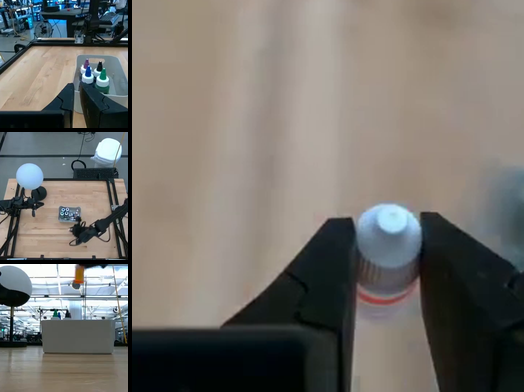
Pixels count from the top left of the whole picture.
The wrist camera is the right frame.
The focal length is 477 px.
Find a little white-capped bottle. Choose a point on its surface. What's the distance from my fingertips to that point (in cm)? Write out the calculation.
Where the fingertips would meet: pixel (385, 231), depth: about 10.9 cm
Little white-capped bottle: pixel (384, 252), depth: about 9.4 cm
Forward = object depth - fingertip depth = 9.4 - 10.9 = -1.5 cm
Right of the fingertips: about -0.2 cm
Down from the fingertips: about 0.1 cm
Straight-line distance = sqrt(forward^2 + right^2 + down^2) = sqrt((-1.5)^2 + (-0.2)^2 + 0.1^2) = 1.5 cm
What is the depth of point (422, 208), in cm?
30.7
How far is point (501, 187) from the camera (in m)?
0.333
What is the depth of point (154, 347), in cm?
3.6
